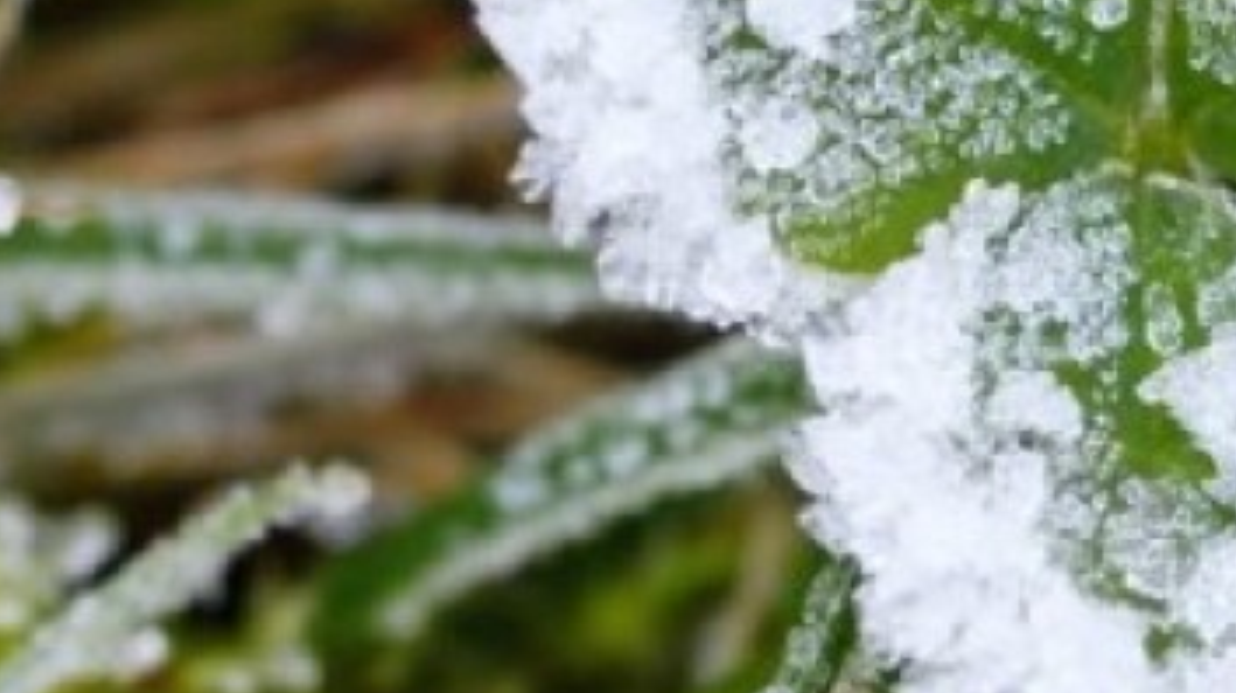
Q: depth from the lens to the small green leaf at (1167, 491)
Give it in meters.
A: 0.084 meters.
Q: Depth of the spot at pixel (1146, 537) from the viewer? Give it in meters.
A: 0.084 meters.
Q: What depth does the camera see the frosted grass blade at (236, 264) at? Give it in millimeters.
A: 110 millimeters.
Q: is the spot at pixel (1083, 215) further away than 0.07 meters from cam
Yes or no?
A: Yes.
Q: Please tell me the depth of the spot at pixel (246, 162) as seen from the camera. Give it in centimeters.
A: 12.2 centimeters.
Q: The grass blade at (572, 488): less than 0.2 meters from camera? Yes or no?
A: Yes.
